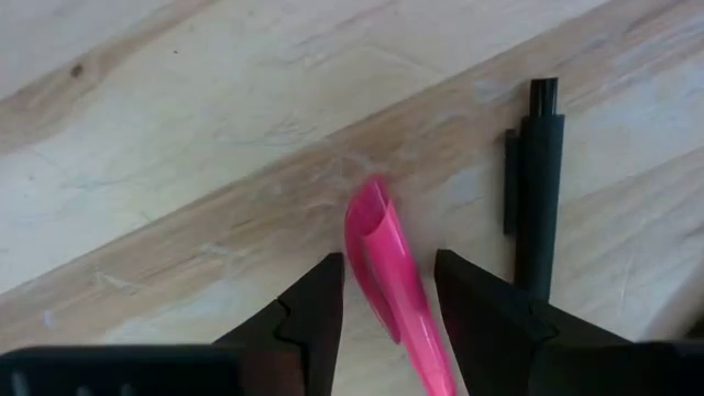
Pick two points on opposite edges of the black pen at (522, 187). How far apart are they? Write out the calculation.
True span ≈ 1.3 cm
Endpoints: (503, 186), (558, 190)
Span in pixels = √((558 - 503)² + (190 - 186)²) = 55 px
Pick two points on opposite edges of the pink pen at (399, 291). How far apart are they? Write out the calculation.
True span ≈ 1.7 cm
Endpoints: (369, 303), (421, 283)
Span in pixels = √((421 - 369)² + (303 - 283)²) = 56 px
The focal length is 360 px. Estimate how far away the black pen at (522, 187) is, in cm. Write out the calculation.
Depth = focal length · true span / span in pixels = 360 · 1.3 / 55 = 8.5 cm
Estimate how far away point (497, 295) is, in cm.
7.6
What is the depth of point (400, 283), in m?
0.097
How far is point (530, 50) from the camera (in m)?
0.080
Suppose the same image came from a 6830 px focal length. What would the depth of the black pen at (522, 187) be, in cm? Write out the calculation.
Depth = focal length · true span / span in pixels = 6830 · 1.3 / 55 = 161.4 cm
